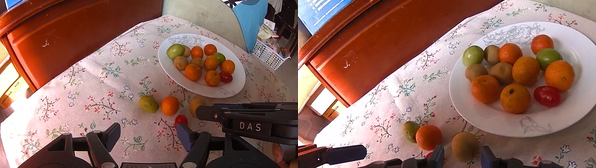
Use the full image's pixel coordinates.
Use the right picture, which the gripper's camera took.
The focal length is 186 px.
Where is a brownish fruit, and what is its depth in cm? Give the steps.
Pixel: (464, 146)
Opposite edges: (465, 131), (465, 162)
Apparent span = 162 - 131 = 31 px
True span: about 3.1 cm
Distance from the camera = focal length * true span / apparent span = 186 * 3.1 / 31 = 18.6 cm
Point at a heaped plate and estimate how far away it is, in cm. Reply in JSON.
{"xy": [585, 110], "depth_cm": 14.6}
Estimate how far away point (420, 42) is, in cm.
36.5
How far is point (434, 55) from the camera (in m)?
0.338
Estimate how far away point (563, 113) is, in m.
0.159
